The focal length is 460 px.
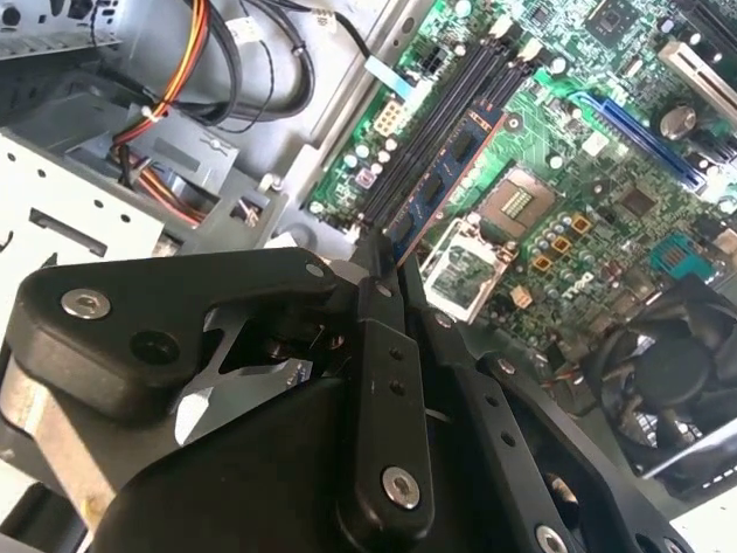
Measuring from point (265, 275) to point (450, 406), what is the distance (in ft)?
0.151

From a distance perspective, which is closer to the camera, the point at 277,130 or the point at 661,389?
the point at 661,389

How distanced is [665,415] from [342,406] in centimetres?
24.1

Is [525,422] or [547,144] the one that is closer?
[525,422]

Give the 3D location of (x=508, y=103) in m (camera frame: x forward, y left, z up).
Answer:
(0.279, -0.085, 0.105)

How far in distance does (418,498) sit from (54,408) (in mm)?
52

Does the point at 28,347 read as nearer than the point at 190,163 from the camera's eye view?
Yes

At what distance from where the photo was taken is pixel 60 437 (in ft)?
0.209

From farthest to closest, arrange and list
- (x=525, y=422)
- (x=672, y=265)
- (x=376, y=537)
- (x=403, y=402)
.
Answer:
(x=672, y=265)
(x=525, y=422)
(x=403, y=402)
(x=376, y=537)

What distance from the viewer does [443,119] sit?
0.279m

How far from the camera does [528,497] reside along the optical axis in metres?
0.069

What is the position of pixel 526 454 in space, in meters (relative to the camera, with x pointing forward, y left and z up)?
(0.079, -0.027, -0.030)

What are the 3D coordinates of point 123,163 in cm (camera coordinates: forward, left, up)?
(25.6, 13.7, 6.3)

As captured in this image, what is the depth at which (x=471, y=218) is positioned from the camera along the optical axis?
31.7 cm

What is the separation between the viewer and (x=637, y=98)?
0.274 metres

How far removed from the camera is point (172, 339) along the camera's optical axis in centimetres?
7.1

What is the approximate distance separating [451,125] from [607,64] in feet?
0.312

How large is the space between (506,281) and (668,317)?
105mm

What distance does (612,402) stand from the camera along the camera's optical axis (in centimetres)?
28.1

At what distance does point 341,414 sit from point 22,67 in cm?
22.0

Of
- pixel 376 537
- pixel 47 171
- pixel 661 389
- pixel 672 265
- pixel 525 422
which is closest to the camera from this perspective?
pixel 376 537

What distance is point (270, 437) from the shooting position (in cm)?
6.9

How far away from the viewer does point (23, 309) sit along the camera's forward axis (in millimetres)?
64
